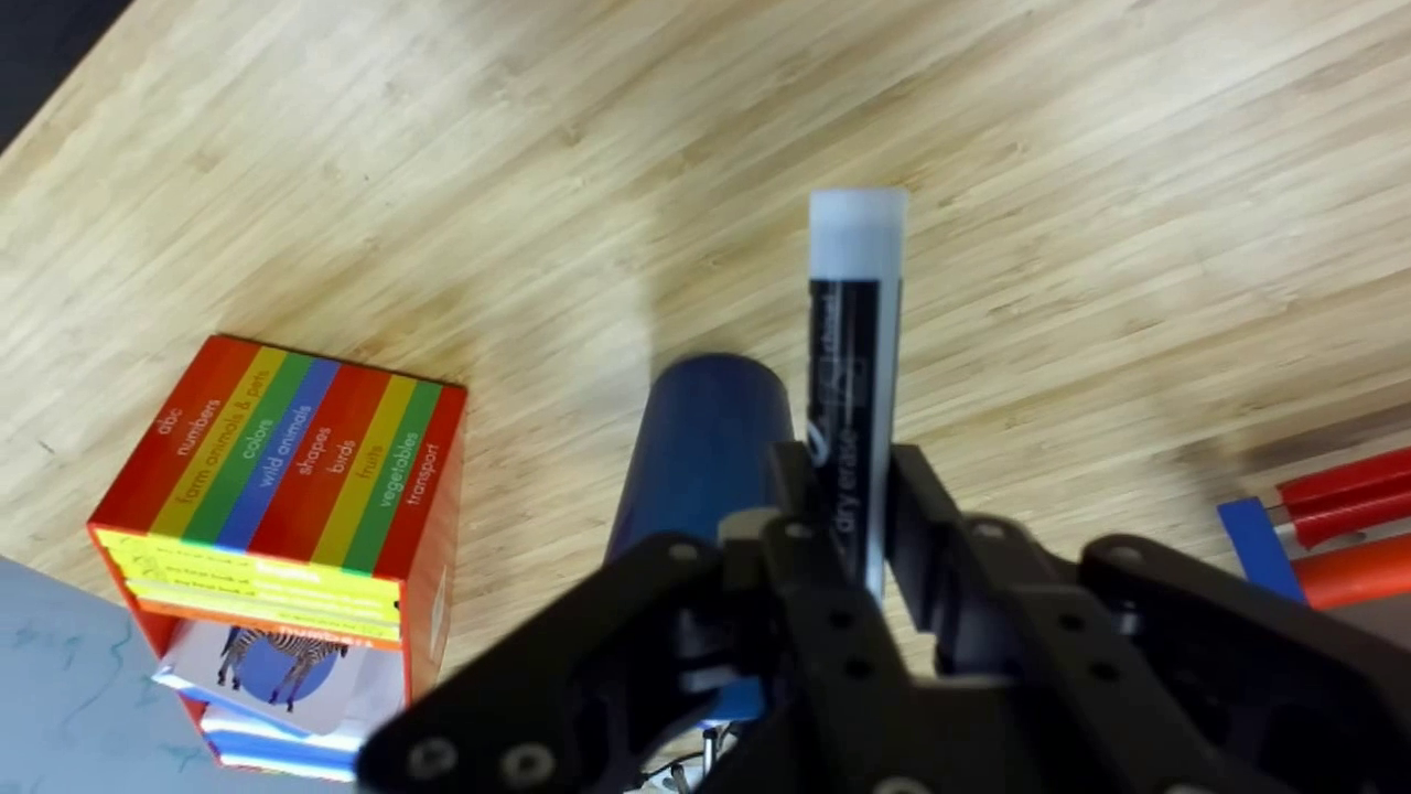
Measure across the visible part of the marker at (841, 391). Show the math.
Real span ≈ 1.6 cm
Edge pixels: (808, 390), (895, 395)
Apparent span = √((895 - 808)² + (395 - 390)²) = 87 px
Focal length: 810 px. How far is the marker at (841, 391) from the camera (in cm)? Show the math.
Distance = focal length · real span / apparent span = 810 · 1.6 / 87 = 14.9 cm
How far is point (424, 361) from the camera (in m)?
0.350
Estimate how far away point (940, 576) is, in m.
0.131
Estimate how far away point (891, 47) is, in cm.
23.6
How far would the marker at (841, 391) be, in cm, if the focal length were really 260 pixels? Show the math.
Distance = focal length · real span / apparent span = 260 · 1.6 / 87 = 4.8 cm
